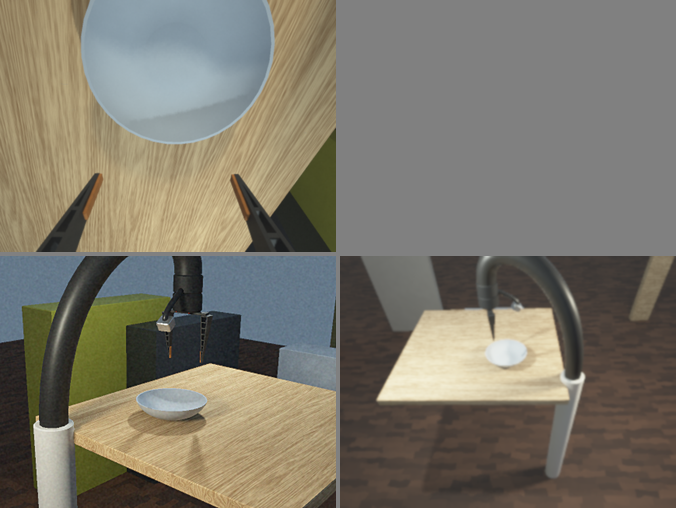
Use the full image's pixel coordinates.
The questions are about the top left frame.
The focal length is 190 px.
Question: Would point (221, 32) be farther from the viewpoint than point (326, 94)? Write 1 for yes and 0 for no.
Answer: 0

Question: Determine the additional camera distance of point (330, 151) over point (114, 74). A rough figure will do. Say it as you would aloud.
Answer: Eighty-seven centimetres.

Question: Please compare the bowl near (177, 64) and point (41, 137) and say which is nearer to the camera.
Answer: The bowl near (177, 64).

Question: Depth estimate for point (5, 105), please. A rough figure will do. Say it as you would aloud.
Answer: Twenty-five centimetres.

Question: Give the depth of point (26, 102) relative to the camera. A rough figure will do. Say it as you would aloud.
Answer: Twenty-five centimetres.

